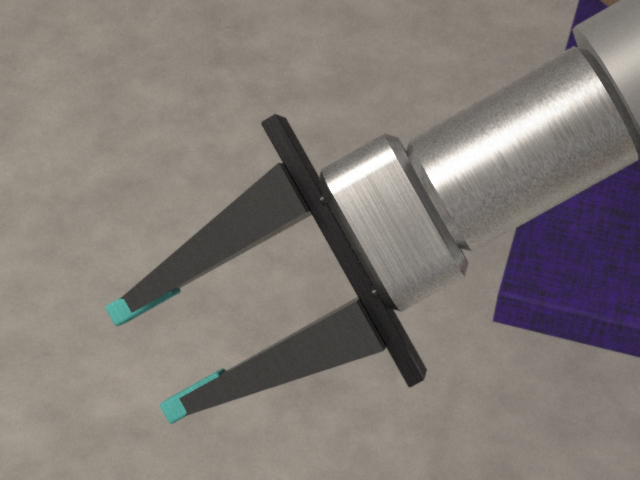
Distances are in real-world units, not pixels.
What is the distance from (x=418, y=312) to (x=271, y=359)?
4.200 ft

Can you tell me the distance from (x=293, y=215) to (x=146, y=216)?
1.387 meters

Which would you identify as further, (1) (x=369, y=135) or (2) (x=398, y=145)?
(1) (x=369, y=135)

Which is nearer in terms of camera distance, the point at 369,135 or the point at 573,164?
the point at 573,164

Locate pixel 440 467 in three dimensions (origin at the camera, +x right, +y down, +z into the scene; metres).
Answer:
(0.132, 0.250, 1.583)

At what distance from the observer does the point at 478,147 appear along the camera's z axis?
17.49 inches

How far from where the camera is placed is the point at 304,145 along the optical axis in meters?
1.919

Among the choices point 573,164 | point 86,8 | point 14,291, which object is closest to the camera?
point 573,164

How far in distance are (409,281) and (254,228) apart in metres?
0.052

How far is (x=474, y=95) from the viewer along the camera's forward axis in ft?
6.559

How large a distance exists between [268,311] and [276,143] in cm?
127.0

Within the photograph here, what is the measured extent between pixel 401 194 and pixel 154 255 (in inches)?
52.87

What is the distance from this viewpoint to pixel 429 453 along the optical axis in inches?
62.81

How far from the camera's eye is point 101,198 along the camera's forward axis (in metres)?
1.839

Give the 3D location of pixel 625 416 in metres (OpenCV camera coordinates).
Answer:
(0.348, 0.201, 1.639)

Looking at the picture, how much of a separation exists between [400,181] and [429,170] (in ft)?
0.040

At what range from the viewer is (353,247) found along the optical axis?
1.508 feet

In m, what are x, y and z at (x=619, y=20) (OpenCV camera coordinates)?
(0.092, -0.067, 0.440)

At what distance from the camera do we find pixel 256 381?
1.515 feet

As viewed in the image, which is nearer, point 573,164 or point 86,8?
point 573,164

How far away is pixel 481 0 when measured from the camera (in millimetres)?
2143

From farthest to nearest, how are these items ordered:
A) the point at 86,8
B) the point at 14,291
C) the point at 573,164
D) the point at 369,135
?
1. the point at 86,8
2. the point at 369,135
3. the point at 14,291
4. the point at 573,164

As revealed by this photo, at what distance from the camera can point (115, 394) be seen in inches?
64.31
